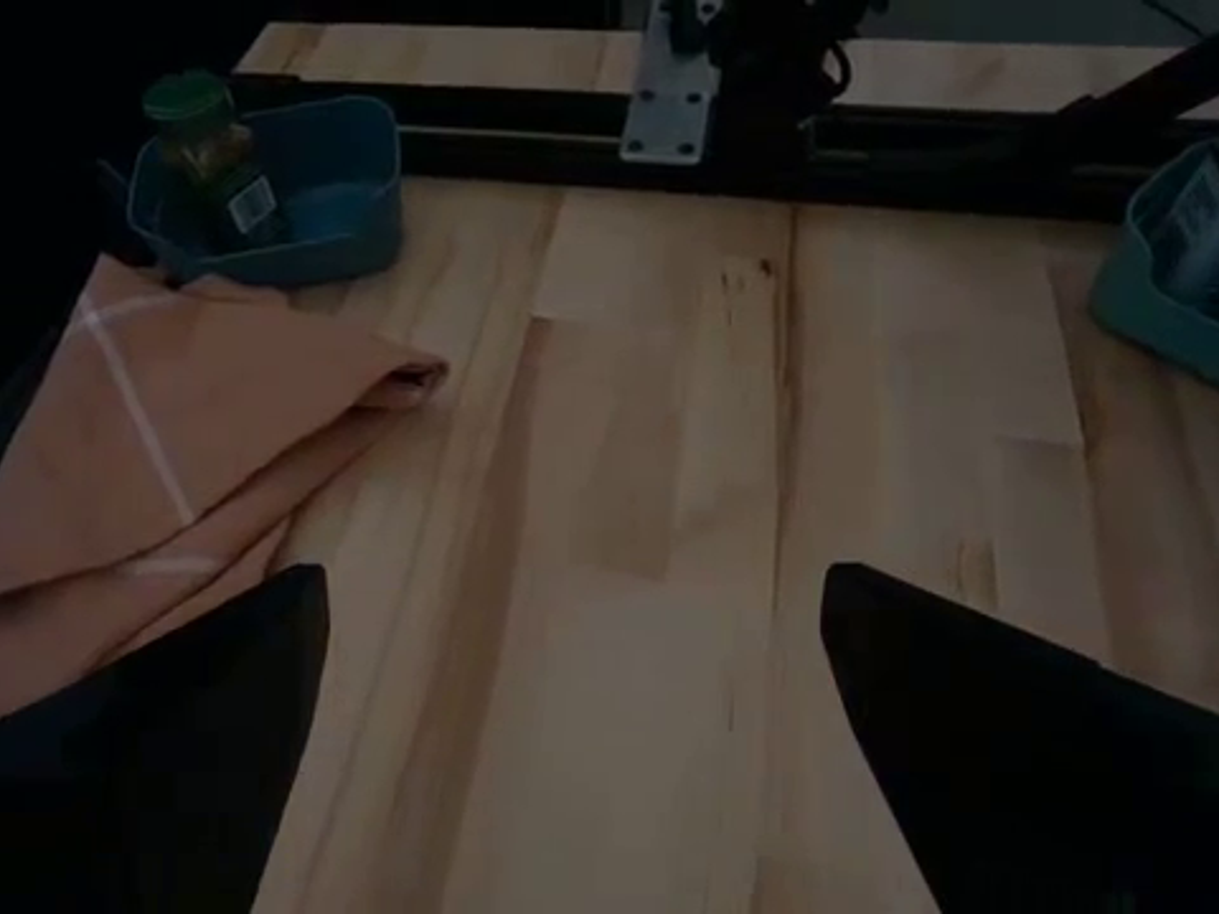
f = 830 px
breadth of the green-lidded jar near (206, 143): 43 millimeters
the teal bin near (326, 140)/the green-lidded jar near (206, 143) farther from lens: the teal bin
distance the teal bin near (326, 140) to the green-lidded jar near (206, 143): 104 millimeters
